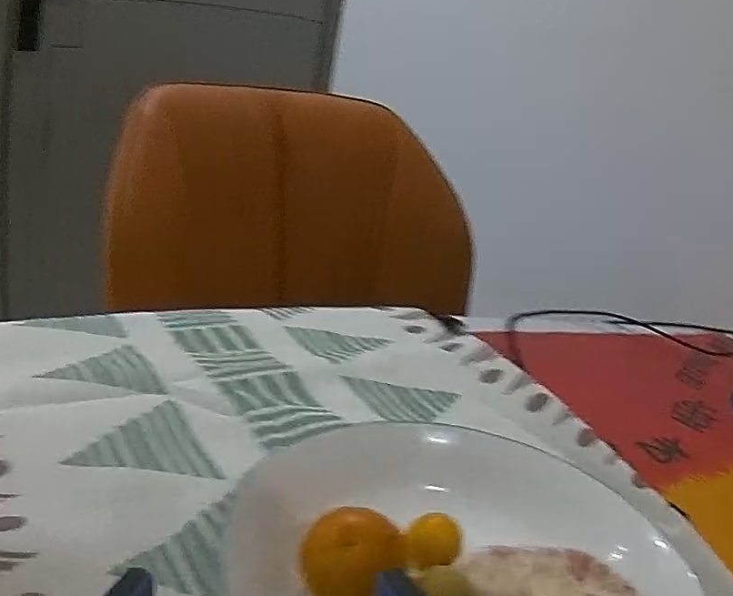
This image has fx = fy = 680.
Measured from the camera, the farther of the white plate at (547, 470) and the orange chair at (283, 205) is the orange chair.
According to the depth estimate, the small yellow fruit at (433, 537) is 27.1 centimetres from the camera.
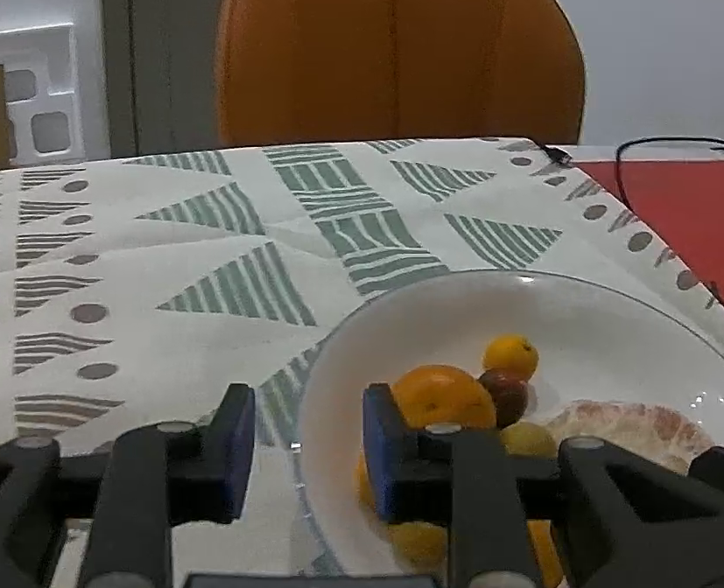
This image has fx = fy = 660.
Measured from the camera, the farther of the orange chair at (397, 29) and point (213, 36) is point (213, 36).
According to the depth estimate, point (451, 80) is 77.1 centimetres from the camera.
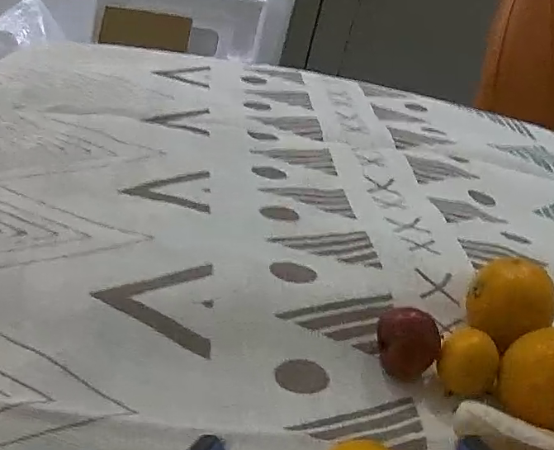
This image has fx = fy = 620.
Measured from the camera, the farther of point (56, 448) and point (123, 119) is point (123, 119).
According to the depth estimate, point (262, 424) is 18.4 centimetres from the camera.
